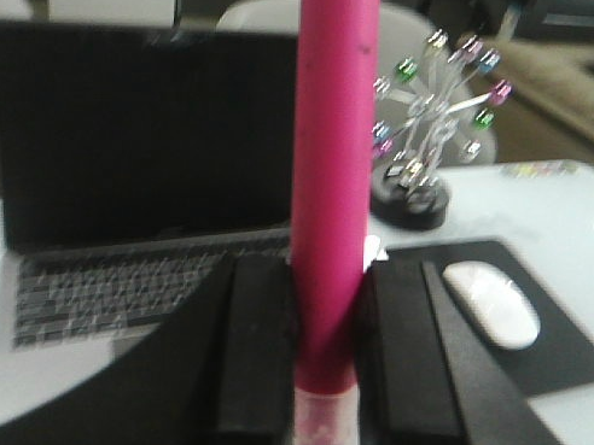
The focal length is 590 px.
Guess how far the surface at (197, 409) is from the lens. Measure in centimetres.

7.8 cm from the camera.

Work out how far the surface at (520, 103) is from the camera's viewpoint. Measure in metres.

The surface at (520, 103) sits about 1.493 m away.

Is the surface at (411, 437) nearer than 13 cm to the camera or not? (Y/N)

Y.

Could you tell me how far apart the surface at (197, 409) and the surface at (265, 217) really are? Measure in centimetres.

Roughly 56.9 cm in a straight line.

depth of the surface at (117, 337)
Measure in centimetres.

Somewhere near 50.2 cm.

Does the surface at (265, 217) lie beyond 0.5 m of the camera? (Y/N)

Y.

